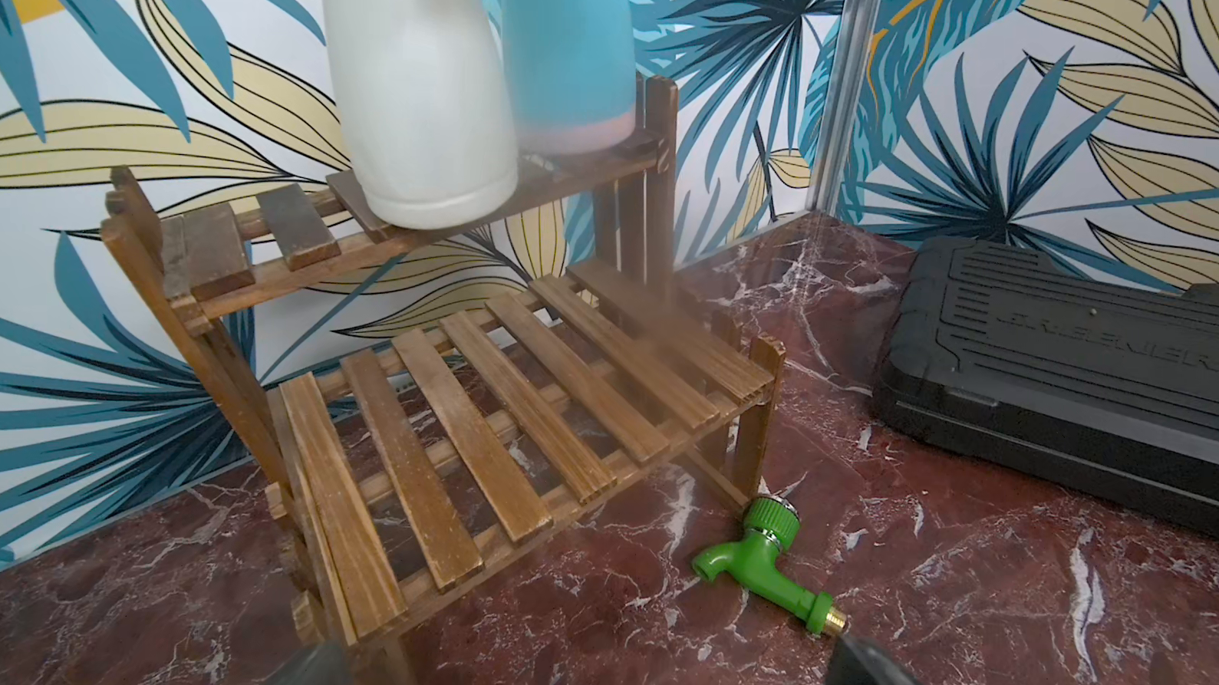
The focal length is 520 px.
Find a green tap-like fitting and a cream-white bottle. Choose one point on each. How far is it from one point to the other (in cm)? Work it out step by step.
Green tap-like fitting: pixel (768, 521), depth ≈ 39.9 cm
Cream-white bottle: pixel (410, 41), depth ≈ 21.1 cm
Difference across the image ≈ 31.8 cm
Depth difference = 39.9 - 21.1 = 18.8 cm
Total distance = sqrt(difference across the image^2 + depth difference^2) = sqrt(31.8^2 + 18.8^2) = 36.9 cm
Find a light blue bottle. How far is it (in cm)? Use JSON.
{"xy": [568, 22], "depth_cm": 28.2}
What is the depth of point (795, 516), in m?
0.404
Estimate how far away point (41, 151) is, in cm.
37.0
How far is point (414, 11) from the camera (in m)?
0.209
